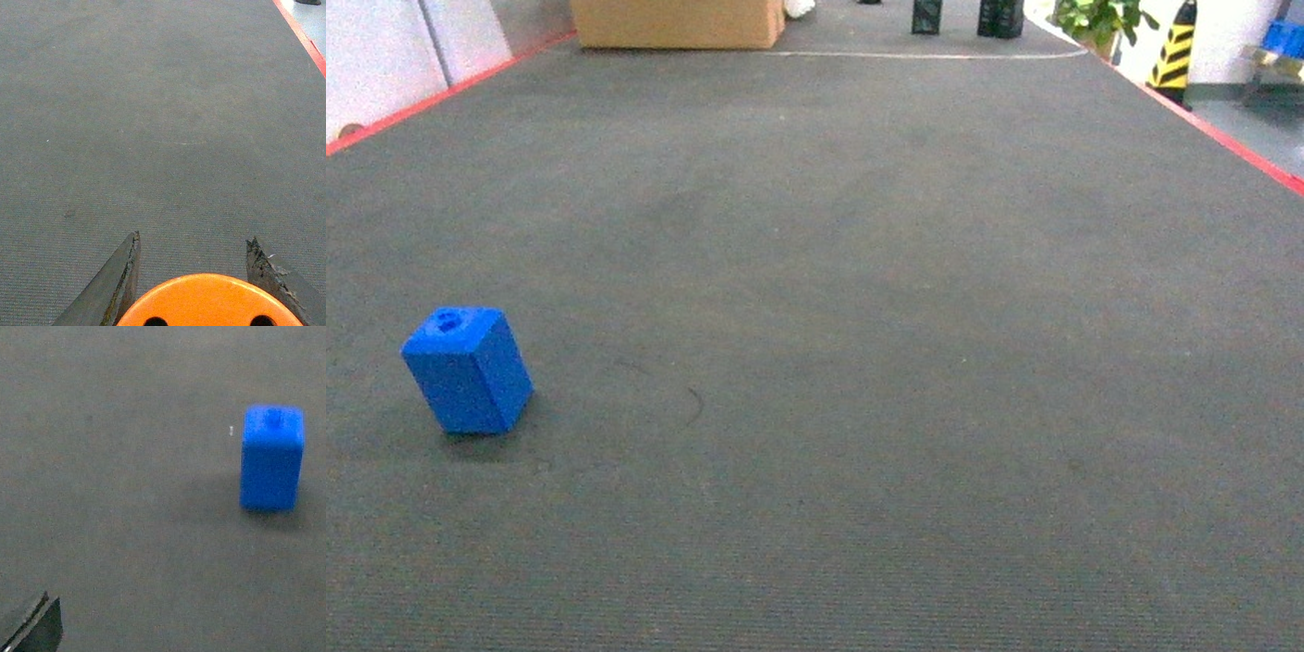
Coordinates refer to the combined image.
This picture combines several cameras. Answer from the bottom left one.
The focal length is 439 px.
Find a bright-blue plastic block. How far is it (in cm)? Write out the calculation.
Location: (273, 458)
Endpoints: (267, 511), (276, 405)
Span in pixels = sqrt((276 - 267)^2 + (511 - 405)^2) = 106 px
Physical span ≈ 8.4 cm
Distance from the camera = focal length * physical span / span in pixels = 439 * 8.4 / 106 = 34.8 cm
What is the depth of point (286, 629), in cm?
28.7
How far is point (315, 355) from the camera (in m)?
0.56
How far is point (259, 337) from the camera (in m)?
0.61
